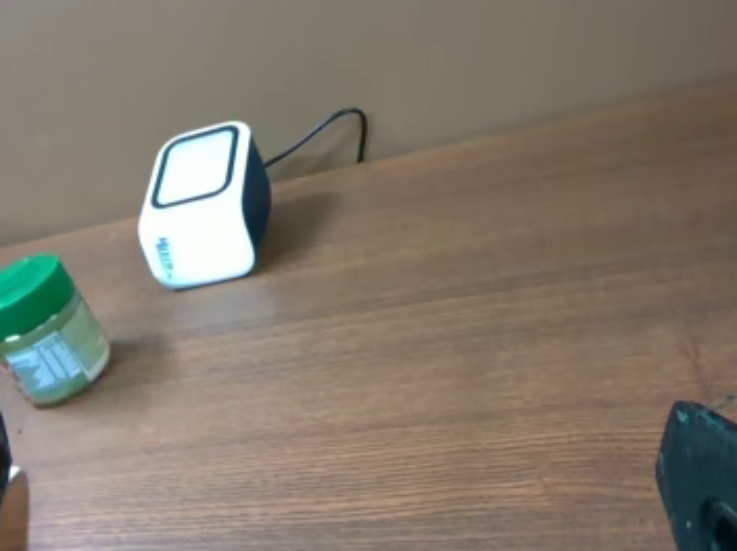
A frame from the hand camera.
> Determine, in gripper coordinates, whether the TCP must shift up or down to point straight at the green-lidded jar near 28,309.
down
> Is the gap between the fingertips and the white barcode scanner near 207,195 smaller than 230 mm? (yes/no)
no
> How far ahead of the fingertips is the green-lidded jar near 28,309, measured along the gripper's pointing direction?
281 mm
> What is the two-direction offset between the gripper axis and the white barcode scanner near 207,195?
100 mm left, 154 mm down
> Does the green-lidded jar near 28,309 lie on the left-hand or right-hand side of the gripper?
left
